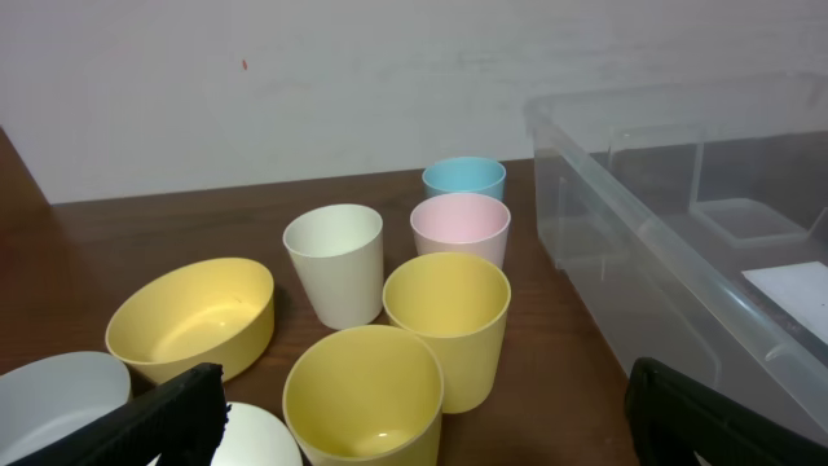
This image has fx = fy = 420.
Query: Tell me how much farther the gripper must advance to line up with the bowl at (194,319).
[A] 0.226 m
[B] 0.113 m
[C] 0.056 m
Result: A
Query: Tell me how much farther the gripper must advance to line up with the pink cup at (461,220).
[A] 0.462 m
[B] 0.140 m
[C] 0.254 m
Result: C
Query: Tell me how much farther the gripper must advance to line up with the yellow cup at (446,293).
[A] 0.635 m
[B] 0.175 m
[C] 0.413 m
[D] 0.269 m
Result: B
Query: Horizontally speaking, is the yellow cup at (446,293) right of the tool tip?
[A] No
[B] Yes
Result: B
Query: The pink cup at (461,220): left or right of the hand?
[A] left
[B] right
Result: B
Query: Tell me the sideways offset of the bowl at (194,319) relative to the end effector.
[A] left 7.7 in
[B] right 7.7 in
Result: A
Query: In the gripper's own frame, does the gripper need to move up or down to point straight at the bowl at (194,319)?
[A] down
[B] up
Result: A
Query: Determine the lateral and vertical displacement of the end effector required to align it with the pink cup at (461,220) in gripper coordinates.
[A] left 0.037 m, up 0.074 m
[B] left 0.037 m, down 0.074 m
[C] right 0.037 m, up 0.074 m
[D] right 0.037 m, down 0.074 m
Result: D
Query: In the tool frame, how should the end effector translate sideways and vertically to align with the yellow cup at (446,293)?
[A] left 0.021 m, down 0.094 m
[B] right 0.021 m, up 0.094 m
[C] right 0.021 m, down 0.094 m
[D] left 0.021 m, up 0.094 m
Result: C
